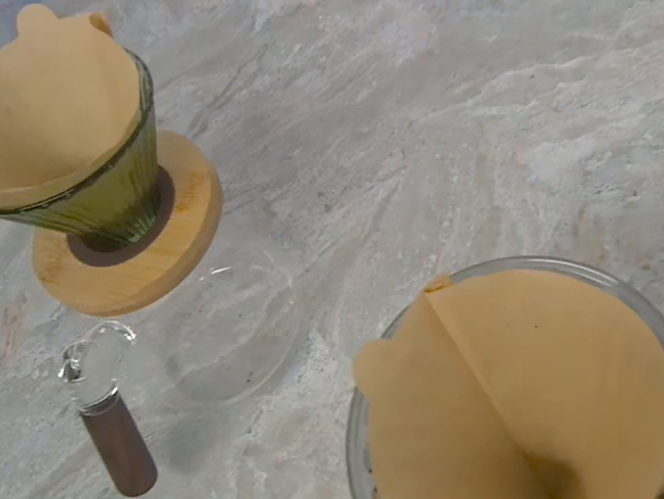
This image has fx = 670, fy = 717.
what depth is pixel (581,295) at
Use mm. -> It's roughly 205 mm from the lens.
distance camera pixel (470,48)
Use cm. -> I'd say 51.5 cm.
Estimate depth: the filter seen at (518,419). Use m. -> Somewhere near 0.241 m.
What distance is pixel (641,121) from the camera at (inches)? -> Its depth is about 16.8 in.
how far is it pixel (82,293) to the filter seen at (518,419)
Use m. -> They're about 0.225 m apart.
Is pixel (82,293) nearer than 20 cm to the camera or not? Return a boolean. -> False
